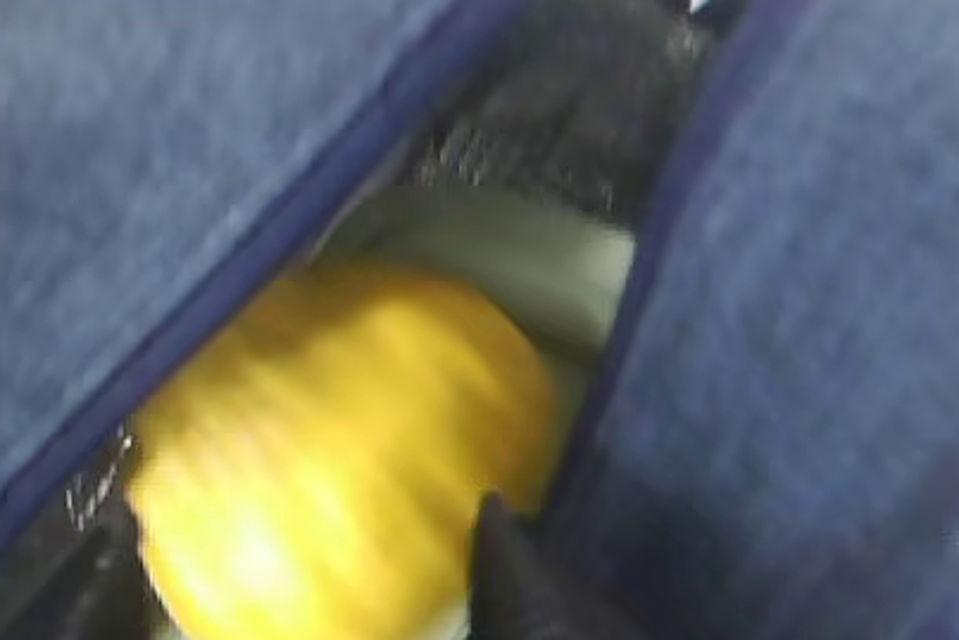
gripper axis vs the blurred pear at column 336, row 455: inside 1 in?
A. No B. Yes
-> B
